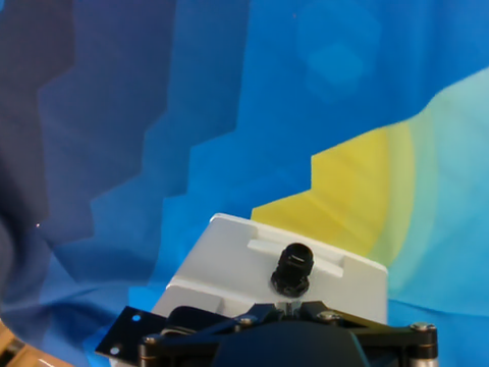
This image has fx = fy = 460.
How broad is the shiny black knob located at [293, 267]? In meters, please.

Best guess: 0.026 meters.

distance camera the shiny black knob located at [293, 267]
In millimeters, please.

348 millimeters.

